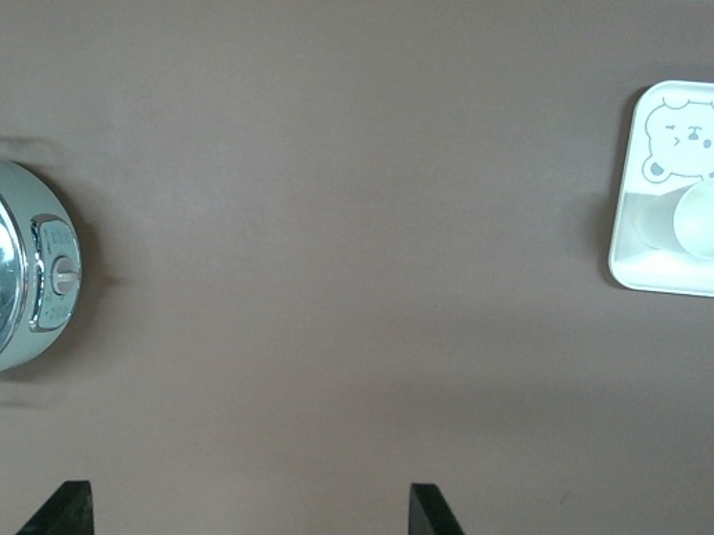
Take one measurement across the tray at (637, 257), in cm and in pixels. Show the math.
Physical size ≈ 22.4 cm
Opposite edges: (665, 81), (665, 293)
Size in the image = 293 - 81 = 212 px
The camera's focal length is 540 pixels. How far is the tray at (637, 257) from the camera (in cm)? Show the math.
Distance from the camera = focal length · physical size / size in the image = 540 · 22.4 / 212 = 57.1 cm
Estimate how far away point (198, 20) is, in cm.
59.4
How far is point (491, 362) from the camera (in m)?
0.62
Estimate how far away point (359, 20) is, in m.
0.58
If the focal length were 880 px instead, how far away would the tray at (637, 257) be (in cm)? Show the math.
Distance from the camera = focal length · physical size / size in the image = 880 · 22.4 / 212 = 93.0 cm
